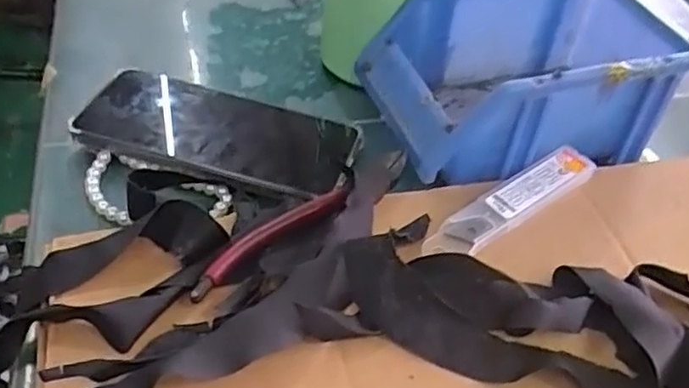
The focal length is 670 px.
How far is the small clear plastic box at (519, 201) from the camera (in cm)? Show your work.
Edge pixels: (431, 254), (585, 156)
Physical size ≈ 10.3 cm
Size in the image = √((585 - 431)² + (254 - 156)²) = 183 px
Depth = focal length × physical size / size in the image = 670 × 10.3 / 183 = 37.7 cm
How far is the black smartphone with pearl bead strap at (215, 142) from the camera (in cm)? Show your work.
Edge pixels: (87, 103), (342, 172)
Physical size ≈ 15.9 cm
Size in the image = √((342 - 87)² + (172 - 103)²) = 264 px
Depth = focal length × physical size / size in the image = 670 × 15.9 / 264 = 40.4 cm
